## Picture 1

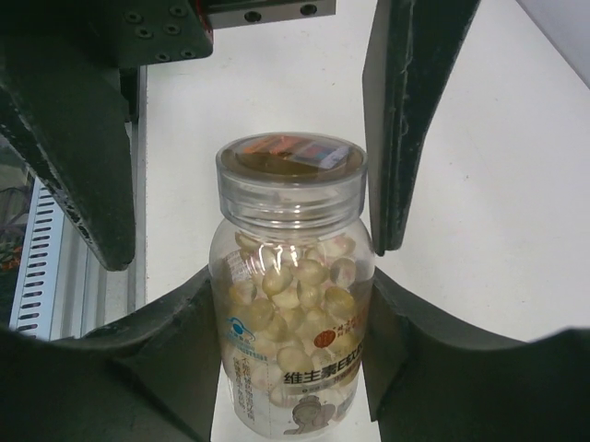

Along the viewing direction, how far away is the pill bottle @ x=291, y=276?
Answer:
9.1cm.
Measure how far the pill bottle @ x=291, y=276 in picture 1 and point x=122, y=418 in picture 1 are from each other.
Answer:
4.6cm.
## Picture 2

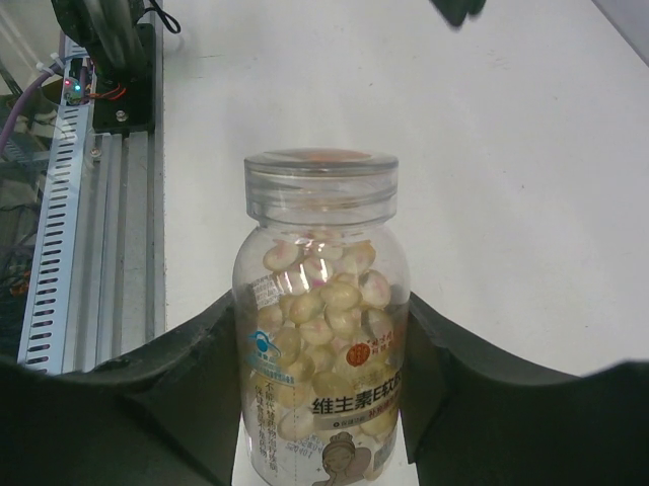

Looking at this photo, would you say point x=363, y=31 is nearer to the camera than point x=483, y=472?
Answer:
No.
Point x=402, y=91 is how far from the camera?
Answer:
52.8cm.
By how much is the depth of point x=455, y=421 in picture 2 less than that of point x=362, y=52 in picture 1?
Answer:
50.9cm.
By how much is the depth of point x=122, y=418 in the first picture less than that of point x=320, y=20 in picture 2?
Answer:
53.4cm.
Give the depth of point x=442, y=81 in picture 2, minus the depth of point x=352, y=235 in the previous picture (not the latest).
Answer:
44.8cm.
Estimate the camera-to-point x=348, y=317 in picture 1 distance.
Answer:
10.0cm.
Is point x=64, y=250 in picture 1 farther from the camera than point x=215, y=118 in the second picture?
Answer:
No.
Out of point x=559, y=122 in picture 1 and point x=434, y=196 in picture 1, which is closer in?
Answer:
Point x=434, y=196 in picture 1.
